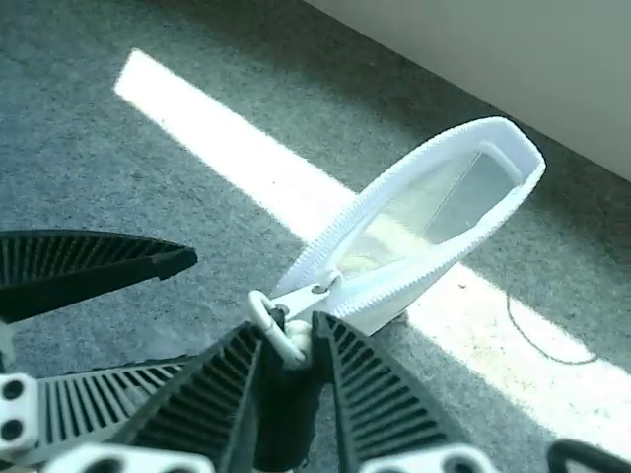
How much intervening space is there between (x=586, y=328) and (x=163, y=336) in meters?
0.33

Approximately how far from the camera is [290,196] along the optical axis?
0.40 meters

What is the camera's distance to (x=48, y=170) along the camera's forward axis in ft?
1.28

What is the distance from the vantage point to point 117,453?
71mm

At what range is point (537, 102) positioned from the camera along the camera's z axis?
1.465ft

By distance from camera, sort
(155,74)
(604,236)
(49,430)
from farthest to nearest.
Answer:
(155,74)
(604,236)
(49,430)

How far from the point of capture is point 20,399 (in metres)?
0.12

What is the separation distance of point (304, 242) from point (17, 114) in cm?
29.8

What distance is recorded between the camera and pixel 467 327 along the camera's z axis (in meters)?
0.35

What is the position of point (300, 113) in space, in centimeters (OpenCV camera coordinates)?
(-2.7, -12.5, 45.2)

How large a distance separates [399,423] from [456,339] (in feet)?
0.92

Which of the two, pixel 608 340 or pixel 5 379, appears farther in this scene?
pixel 608 340

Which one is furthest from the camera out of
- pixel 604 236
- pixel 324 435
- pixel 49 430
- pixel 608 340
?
pixel 604 236

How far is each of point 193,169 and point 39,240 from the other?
0.26 m

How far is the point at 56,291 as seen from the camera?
161 mm

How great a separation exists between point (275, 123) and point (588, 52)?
0.29m

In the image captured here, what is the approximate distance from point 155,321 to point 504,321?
0.27 metres

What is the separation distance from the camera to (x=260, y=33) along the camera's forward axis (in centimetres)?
50.7

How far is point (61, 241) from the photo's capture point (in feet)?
0.53

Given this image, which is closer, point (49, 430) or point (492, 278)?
point (49, 430)

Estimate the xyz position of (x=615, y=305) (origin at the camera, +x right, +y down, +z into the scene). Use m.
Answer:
(0.242, 0.058, 0.373)

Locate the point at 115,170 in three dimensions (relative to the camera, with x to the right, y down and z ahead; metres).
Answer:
(-0.188, -0.059, 0.399)

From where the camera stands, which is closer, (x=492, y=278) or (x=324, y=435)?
(x=324, y=435)
